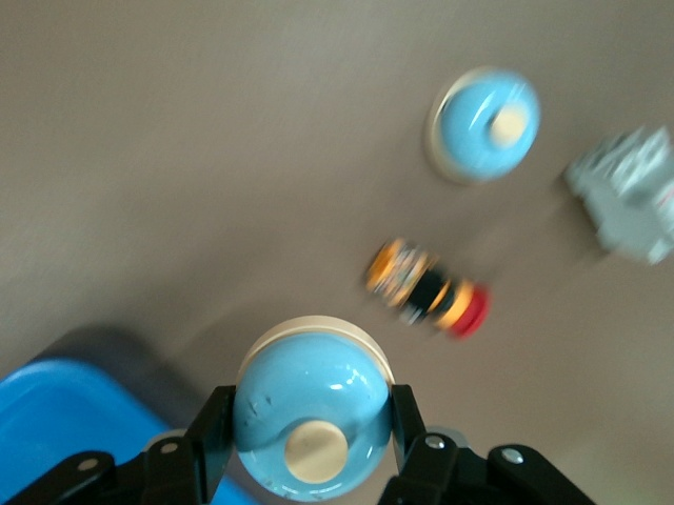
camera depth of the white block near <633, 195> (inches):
9.7
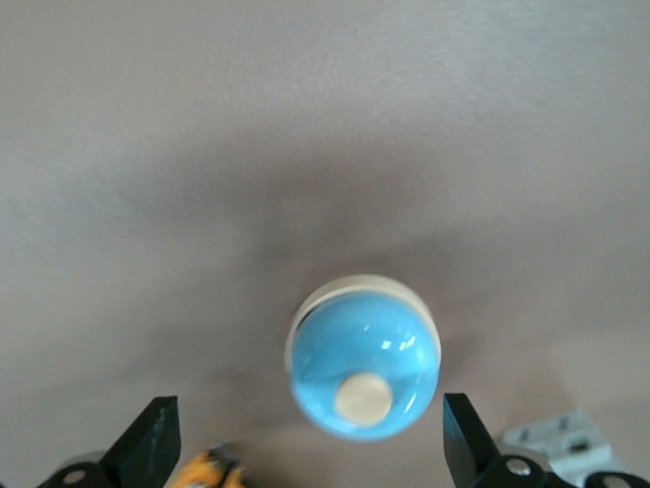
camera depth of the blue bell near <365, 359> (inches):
6.1
